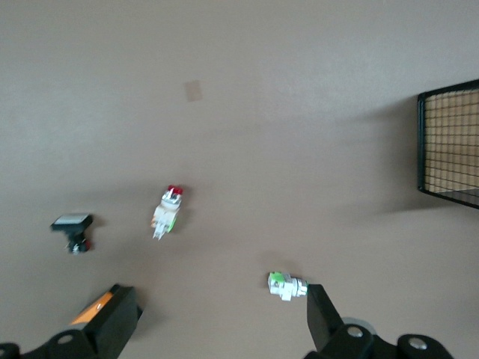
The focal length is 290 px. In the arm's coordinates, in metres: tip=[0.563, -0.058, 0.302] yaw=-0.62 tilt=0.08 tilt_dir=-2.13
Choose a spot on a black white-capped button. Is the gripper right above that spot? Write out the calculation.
Black white-capped button: pixel (72, 229)
Spot straight below the gripper: (234, 189)
Error right in the image ≈ -0.248 m
Error up in the image ≈ -0.050 m
Image right, in the arm's axes = (cos(yaw), sin(yaw)) = (cos(-0.62), sin(-0.62)) = (0.814, -0.581)
Image up, in the arm's axes = (-sin(yaw), cos(yaw)) = (0.581, 0.814)
Move = error right * image right + error up * image up = -0.248 * (0.814, -0.581) + (-0.050) * (0.581, 0.814) = (-0.231, 0.103) m
Target = tip + move = (0.563, -0.058) + (-0.231, 0.103) = (0.332, 0.045) m
Distance to move = sqrt((-0.231)^2 + 0.103^2) = 0.253 m
Lined up (within 0.02 m)? 0.253 >= 0.02, so no
